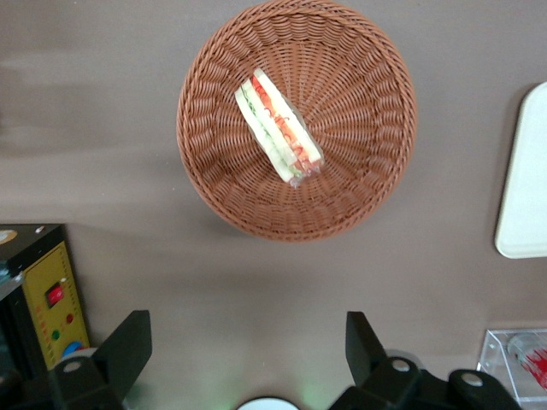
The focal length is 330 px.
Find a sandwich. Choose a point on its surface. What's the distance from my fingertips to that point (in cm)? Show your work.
Where the fingertips would meet: pixel (251, 315), depth ≈ 16.3 cm
Sandwich: pixel (278, 125), depth ≈ 36.3 cm
Forward = object depth − fingertip depth = 36.3 − 16.3 = 20.0 cm
Right of the fingertips ≈ 1.5 cm
Down from the fingertips ≈ -14.4 cm
Total distance = √(forward² + right² + down²) = √(20.0² + 1.5² + (-14.4)²) = 24.7 cm
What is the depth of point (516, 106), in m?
0.46
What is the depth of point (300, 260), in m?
0.53
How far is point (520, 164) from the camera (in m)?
0.48
